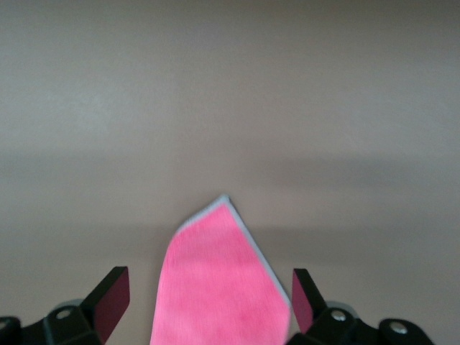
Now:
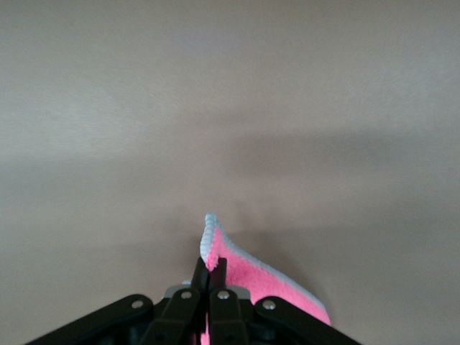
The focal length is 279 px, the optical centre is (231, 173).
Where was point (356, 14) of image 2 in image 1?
[313, 53]
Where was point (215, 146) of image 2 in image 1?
[200, 139]
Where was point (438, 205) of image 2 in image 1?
[363, 201]
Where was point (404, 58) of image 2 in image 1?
[345, 89]
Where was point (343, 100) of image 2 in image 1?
[298, 114]
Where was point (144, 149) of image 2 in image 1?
[146, 136]
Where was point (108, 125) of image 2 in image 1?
[121, 114]
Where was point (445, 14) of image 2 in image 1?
[376, 61]
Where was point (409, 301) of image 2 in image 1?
[336, 273]
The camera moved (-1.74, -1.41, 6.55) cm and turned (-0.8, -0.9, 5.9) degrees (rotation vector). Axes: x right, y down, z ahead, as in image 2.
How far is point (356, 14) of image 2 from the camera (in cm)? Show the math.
In image 1: (313, 53)
Lens distortion: small
Corrected for the turn = (313, 53) rotated by (0.8, 0.9, -5.9) degrees = (305, 40)
Parallax in x = 305 - 356 = -51 px
Pixels from centre = 305 - 231 = 74 px
Depth = (focal length * move right - pixels from centre * move ahead) / parallax = (279 * (-1.74) - 74 * 6.55) / (-51) = (-485.46 - 484.7) / (-51) = -970.16 / (-51) = 19.0 cm
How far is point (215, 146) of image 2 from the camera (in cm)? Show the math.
In image 1: (200, 139)
Lens distortion: small
Corrected for the turn = (200, 139) rotated by (0.8, 0.9, -5.9) degrees = (201, 138)
Parallax in x = 201 - 215 = -14 px
Pixels from centre = 201 - 231 = -30 px
Depth = (focal length * move right - pixels from centre * move ahead) / parallax = (279 * (-1.74) - (-30) * 6.55) / (-14) = (-485.46 - (-196.5)) / (-14) = -288.96 / (-14) = 20.6 cm
